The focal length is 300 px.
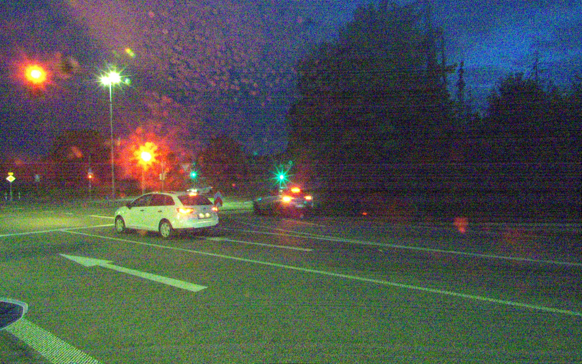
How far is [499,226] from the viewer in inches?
458

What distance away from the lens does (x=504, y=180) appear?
16.2 meters

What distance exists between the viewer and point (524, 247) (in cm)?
804

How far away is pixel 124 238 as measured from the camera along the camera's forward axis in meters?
9.04

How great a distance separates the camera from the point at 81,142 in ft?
160

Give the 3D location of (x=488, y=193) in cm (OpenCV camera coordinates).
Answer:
(1066, 30, 1612)

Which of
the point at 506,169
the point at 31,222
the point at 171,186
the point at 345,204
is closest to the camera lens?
the point at 31,222

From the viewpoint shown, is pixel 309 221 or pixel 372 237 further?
pixel 309 221

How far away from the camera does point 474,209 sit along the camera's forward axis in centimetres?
1518

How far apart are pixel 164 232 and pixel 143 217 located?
1.14m

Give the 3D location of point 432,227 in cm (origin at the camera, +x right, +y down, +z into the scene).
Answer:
(604, 163, 1277)

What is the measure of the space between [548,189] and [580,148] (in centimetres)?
241

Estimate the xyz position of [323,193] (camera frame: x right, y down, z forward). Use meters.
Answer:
(2.86, 0.49, 26.47)

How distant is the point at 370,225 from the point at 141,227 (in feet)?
29.5

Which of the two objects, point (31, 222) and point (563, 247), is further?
point (31, 222)

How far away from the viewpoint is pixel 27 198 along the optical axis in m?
36.8

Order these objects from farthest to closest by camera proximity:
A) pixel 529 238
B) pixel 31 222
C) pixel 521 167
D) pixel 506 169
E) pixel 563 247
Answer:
pixel 521 167
pixel 506 169
pixel 31 222
pixel 529 238
pixel 563 247

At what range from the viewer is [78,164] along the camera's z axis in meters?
51.4

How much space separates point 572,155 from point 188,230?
16690mm

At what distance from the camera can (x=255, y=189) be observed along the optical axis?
5585 cm

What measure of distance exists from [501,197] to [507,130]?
4.11 meters

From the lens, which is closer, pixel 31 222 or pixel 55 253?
pixel 55 253

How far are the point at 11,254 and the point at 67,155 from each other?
5134cm
